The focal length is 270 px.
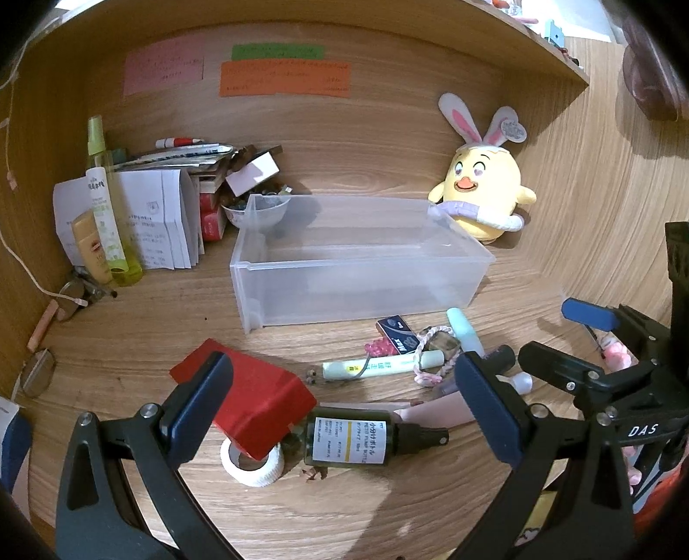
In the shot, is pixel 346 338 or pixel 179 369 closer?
pixel 179 369

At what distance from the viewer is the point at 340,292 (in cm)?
23.7

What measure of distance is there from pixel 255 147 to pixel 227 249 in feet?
0.520

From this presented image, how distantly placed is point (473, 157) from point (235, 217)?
1.275 ft

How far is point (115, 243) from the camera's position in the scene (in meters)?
0.232

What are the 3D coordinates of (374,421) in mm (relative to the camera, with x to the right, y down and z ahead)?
(18, 84, 142)

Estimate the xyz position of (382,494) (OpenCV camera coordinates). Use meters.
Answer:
(0.025, 0.143, 0.133)

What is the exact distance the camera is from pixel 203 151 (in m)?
0.274

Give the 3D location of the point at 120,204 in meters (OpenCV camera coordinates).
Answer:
(-0.267, -0.089, 0.225)

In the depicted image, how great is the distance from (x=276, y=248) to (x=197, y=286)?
12.3 cm

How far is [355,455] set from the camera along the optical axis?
5.11 inches

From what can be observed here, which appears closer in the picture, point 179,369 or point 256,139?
point 179,369

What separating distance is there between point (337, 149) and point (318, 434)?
41.9 centimetres

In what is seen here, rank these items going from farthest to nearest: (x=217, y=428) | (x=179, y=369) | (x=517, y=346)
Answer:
(x=517, y=346), (x=179, y=369), (x=217, y=428)

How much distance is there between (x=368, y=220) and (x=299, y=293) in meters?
0.186

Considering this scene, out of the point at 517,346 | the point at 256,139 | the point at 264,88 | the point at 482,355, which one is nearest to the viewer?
the point at 482,355

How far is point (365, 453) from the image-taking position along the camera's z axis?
0.427 feet

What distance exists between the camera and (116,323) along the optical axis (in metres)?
0.216

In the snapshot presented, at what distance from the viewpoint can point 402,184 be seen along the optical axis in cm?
48.4

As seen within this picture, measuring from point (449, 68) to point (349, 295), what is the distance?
0.457 metres

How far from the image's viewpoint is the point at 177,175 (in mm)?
231

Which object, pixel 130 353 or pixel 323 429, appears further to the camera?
pixel 130 353

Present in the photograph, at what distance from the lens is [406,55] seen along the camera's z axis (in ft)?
1.072
